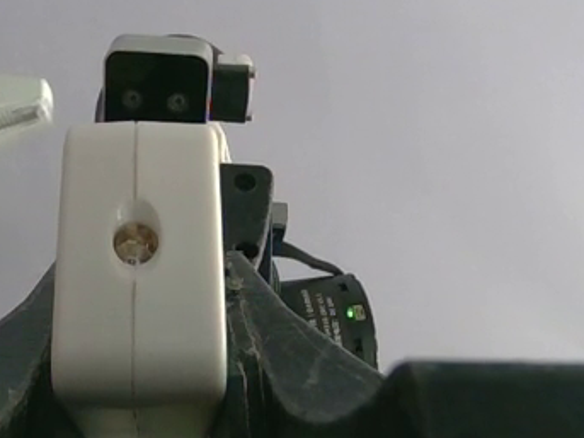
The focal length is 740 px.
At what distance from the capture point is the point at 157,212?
0.292 ft

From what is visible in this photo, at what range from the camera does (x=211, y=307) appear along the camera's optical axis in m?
0.087

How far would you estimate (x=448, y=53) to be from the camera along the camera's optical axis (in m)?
0.874

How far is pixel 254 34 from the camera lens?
2.748 ft

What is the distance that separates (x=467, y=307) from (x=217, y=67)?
676 mm

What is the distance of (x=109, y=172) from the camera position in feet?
0.295

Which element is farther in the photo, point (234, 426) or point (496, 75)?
point (496, 75)

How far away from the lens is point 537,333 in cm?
91.8

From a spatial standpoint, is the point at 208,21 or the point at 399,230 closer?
the point at 208,21

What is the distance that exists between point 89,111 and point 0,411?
0.790 m

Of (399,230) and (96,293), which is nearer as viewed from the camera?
(96,293)

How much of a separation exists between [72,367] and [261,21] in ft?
2.604

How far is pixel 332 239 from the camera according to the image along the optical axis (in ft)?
2.860

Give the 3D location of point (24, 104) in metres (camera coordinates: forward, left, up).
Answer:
(0.674, 0.257, 0.109)

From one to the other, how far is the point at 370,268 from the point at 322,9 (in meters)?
0.303

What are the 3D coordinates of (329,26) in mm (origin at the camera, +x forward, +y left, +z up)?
(850, -41, 221)

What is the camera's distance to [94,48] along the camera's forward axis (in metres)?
0.810

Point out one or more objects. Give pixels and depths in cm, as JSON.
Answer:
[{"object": "remote", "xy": [137, 273], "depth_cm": 8.6}]
